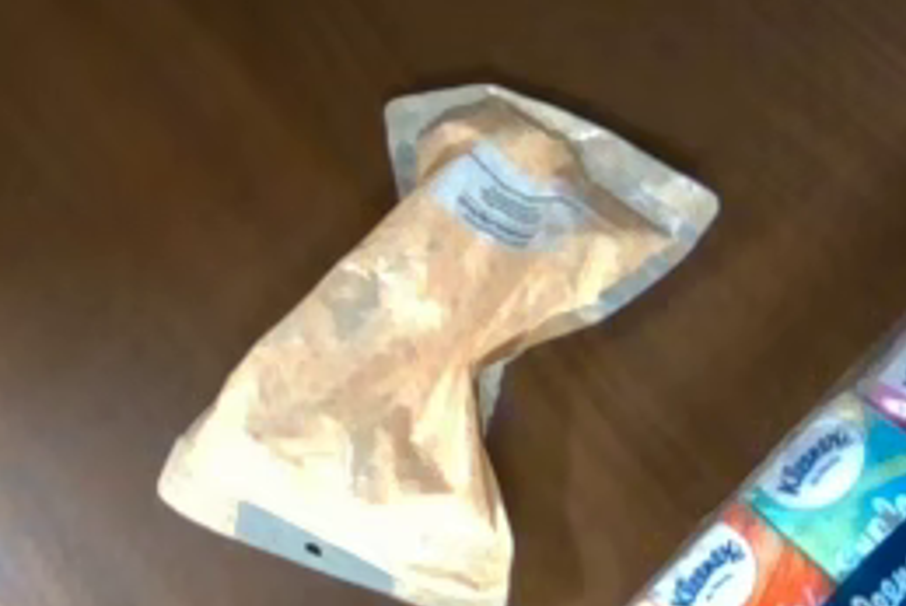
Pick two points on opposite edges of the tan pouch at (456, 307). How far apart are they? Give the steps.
Real span ≈ 21.4 cm
Edge pixels: (318, 570), (558, 114)
Span in the image = sqrt((558 - 318)^2 + (570 - 114)^2) = 515 px
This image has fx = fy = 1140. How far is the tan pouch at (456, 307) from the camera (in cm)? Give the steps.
Distance = focal length * real span / span in the image = 1140 * 21.4 / 515 = 47.4 cm
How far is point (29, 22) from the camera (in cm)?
55.9
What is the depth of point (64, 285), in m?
0.520
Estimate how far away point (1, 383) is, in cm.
51.5
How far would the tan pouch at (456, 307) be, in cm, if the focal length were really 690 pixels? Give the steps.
Distance = focal length * real span / span in the image = 690 * 21.4 / 515 = 28.7 cm
